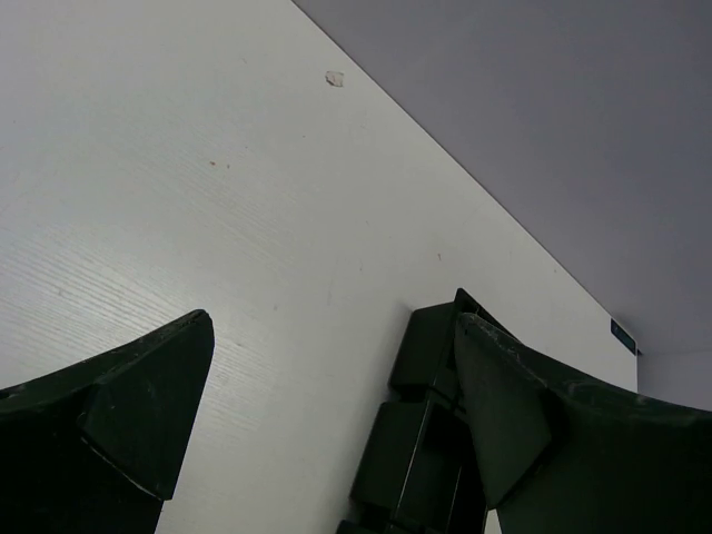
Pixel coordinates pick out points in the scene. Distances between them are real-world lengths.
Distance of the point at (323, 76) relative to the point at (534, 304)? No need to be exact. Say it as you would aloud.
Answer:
four hundred seventy-five millimetres
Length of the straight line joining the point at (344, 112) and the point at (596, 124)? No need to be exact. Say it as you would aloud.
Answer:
three hundred twenty millimetres
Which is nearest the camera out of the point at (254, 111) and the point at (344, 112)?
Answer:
the point at (254, 111)
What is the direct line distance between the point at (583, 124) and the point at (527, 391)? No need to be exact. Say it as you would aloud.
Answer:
five hundred seventy-seven millimetres
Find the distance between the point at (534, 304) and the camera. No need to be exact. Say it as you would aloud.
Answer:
seven hundred four millimetres
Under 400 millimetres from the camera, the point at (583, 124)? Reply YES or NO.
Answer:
NO
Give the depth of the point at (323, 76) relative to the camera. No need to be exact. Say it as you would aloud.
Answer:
five hundred thirty-five millimetres
